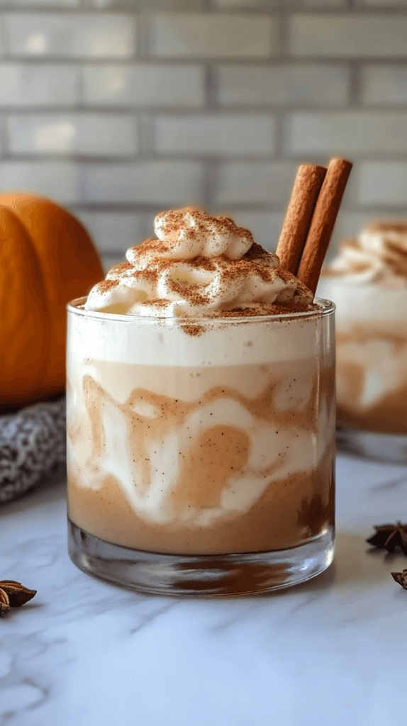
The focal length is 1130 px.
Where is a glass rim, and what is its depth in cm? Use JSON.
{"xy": [201, 320], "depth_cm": 34.1}
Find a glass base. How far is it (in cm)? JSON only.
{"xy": [198, 567], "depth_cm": 35.2}
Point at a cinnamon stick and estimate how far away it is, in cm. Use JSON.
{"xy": [322, 222], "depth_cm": 40.2}
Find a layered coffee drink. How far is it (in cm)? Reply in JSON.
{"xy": [201, 398], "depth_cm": 34.5}
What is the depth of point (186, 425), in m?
0.346
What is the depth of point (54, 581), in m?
0.374
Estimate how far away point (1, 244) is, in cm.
50.4
